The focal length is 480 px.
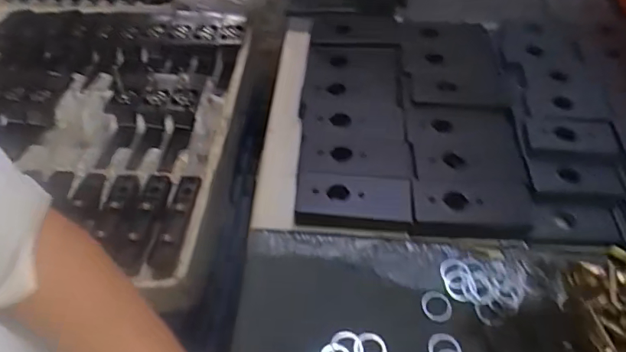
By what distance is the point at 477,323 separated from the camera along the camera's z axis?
0.398 meters

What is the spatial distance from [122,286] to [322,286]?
16.2cm

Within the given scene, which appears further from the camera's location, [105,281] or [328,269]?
[328,269]

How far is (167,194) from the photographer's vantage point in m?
0.665

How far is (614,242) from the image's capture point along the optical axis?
43.6 centimetres

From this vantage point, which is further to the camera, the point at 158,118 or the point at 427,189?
the point at 158,118

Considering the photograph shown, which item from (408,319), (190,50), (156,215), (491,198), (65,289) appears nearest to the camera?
(65,289)

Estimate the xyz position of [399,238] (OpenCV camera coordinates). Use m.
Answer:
(0.080, 0.058, 0.445)

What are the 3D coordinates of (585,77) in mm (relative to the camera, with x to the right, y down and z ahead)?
(299, -108, 528)

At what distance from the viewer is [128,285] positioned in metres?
0.370

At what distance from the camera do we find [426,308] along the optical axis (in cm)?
40.1

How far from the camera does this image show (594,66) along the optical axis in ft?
1.794

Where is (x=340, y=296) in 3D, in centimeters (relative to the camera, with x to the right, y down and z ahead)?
(2.3, 10.2, 40.8)

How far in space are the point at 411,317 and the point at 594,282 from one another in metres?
0.162

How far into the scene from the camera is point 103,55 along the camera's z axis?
0.894m

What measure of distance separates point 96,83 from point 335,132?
528mm

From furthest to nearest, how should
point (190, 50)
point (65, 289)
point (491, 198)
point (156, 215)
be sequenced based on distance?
point (190, 50) → point (156, 215) → point (491, 198) → point (65, 289)

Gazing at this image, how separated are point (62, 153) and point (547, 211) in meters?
0.676

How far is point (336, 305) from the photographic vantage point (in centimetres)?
40.3

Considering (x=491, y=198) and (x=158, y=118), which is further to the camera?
(x=158, y=118)

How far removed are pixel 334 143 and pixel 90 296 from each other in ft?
0.841

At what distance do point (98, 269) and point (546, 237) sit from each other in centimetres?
38.5

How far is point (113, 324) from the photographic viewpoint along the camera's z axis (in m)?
0.340
